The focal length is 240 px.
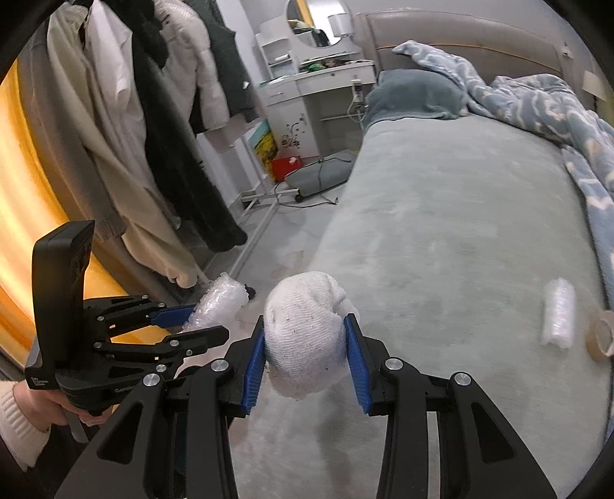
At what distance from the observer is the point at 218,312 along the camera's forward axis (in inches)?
7.21

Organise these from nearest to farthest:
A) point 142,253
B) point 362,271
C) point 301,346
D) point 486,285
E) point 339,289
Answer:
point 301,346, point 339,289, point 486,285, point 362,271, point 142,253

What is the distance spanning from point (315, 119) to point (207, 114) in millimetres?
873

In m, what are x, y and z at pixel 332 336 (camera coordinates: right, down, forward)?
(0.012, 0.035, 0.102)

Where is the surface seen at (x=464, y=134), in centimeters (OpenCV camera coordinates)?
(41.1, -31.9, 44.4)

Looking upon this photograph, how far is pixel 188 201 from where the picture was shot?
553 mm

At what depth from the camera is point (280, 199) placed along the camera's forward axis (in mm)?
1354

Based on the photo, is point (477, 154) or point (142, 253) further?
point (142, 253)

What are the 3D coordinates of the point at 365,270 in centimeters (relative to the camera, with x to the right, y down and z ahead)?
(6.4, 1.3, 24.5)

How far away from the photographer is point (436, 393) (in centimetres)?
6.0

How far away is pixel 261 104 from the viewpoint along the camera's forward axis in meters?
0.86

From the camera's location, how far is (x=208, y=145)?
1091 millimetres

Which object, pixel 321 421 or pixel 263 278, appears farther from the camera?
pixel 263 278

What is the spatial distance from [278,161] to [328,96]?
1.948 ft

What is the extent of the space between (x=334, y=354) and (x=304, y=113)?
157.1cm

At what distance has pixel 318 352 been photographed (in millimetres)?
98

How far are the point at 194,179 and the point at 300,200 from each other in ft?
2.72

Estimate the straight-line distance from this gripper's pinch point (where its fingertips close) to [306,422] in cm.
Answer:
8.9

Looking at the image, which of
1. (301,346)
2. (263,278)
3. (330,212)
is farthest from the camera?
(330,212)

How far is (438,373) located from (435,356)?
0.049 feet

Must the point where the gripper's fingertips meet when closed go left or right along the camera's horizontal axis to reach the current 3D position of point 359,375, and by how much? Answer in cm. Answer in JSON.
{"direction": "right", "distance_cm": 1.8}

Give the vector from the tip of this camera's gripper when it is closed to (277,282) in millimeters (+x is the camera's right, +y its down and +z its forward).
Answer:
(-110, 59, 771)

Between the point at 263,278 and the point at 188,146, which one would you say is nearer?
the point at 188,146

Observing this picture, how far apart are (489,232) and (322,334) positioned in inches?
9.85

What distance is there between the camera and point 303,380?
9.8cm

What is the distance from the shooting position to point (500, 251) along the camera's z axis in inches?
7.62

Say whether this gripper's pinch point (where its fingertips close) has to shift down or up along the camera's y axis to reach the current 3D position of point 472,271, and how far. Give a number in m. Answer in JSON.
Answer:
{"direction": "up", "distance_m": 0.022}
